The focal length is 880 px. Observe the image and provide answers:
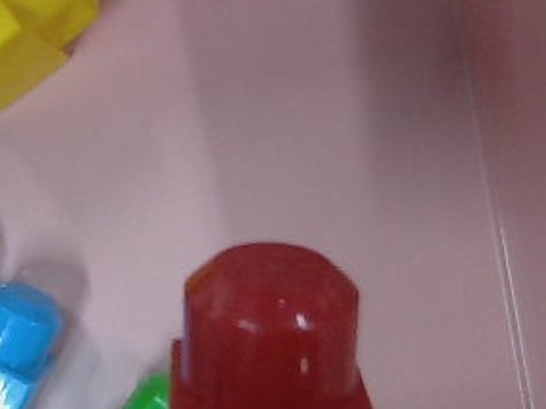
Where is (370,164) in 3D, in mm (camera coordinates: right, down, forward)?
(32, -13, 298)

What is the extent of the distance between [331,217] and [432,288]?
41 millimetres

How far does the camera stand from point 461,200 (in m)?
0.300

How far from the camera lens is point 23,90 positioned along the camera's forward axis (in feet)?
0.936

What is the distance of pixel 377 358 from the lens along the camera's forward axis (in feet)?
0.998

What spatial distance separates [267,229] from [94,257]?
60 mm

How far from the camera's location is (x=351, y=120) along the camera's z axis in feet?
0.973

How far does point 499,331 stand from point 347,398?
7.28 inches

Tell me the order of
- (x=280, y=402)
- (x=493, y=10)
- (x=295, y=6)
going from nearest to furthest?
(x=280, y=402) → (x=493, y=10) → (x=295, y=6)

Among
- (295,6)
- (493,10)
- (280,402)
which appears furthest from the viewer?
(295,6)

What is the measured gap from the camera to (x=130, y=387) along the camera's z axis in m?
0.304

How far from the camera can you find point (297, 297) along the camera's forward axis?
4.94 inches

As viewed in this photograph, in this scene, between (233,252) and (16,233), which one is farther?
(16,233)

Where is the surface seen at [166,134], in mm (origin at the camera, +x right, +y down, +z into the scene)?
(-36, -24, 296)

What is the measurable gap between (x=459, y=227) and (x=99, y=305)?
0.124 metres

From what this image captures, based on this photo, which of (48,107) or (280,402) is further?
(48,107)

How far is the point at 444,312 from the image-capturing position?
0.303m

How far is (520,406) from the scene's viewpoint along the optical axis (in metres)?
0.307

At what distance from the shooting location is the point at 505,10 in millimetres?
256

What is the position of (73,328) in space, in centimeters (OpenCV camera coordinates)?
(-6.9, 4.3, 30.1)

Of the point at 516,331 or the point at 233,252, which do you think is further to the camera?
the point at 516,331

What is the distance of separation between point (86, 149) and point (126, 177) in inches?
0.66

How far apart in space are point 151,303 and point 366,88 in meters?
0.102
